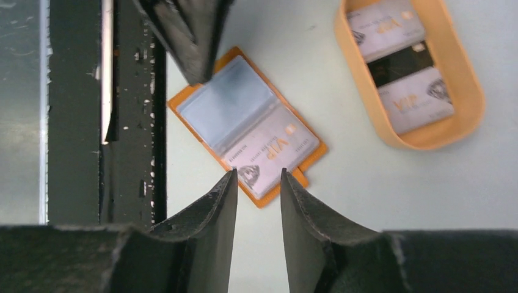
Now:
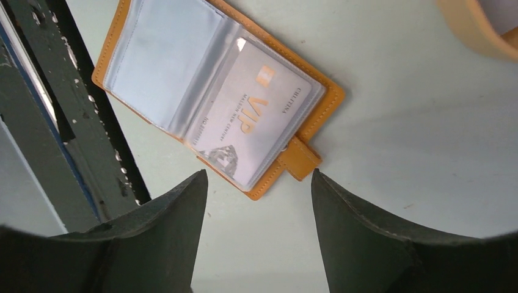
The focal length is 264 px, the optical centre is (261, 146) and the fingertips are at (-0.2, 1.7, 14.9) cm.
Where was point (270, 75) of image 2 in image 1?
[293, 129]
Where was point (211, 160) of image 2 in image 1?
[239, 173]
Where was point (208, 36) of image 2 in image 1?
[261, 101]
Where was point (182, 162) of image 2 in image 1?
[208, 175]
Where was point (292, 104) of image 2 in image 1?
[302, 147]
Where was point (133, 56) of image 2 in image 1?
[207, 97]
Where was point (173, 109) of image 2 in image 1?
[222, 136]
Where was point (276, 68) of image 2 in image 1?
[298, 126]
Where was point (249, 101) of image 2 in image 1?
[277, 141]
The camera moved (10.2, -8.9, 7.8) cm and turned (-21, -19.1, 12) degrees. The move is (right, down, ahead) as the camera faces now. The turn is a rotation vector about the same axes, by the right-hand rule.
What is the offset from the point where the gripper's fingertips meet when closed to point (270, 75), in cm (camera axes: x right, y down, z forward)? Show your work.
Match in image 1: (293, 129)
Lens distortion: small
Without the rotation = (293, 129) rotated by (21, 19.1, -12) degrees = (382, -2)
Shift in x = 382 - 270 = 112 px
Pixels from centre = 382 - 261 = 121 px
Depth = (focal length * move right - pixels from centre * move ahead) / shift = (264 * 10.2 - 121 * 7.8) / 112 = (2692.8 - 943.8) / 112 = 1749 / 112 = 15.6 cm
Right of the camera = (x - centre x) * depth / focal length = (270 - 261) * 15.6 / 264 = 0.5 cm
Down from the camera = (y - centre y) * depth / focal length = (75 - 146) * 15.6 / 264 = -4.2 cm
Offset = (right, down, depth) - fingertips = (0.5, -4.2, 15.6) - (-0.2, 1.7, 14.9) = (0.7, -5.9, 0.7) cm
Between the fingers? no
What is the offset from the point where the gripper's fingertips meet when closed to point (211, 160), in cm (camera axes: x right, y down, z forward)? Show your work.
Match in image 1: (239, 173)
Lens distortion: small
Without the rotation = (239, 173) rotated by (21, 19.1, -12) degrees = (325, 68)
Shift in x = 325 - 211 = 114 px
Pixels from centre = 325 - 261 = 64 px
Depth = (focal length * move right - pixels from centre * move ahead) / shift = (264 * 10.2 - 64 * 7.8) / 114 = (2692.8 - 499.2) / 114 = 2193.6 / 114 = 19.2 cm
Right of the camera = (x - centre x) * depth / focal length = (211 - 261) * 19.2 / 264 = -3.6 cm
Down from the camera = (y - centre y) * depth / focal length = (160 - 146) * 19.2 / 264 = 1.0 cm
Offset = (right, down, depth) - fingertips = (-3.6, 1.0, 19.2) - (-0.2, 1.7, 14.9) = (-3.4, -0.7, 4.3) cm
Between the fingers? no
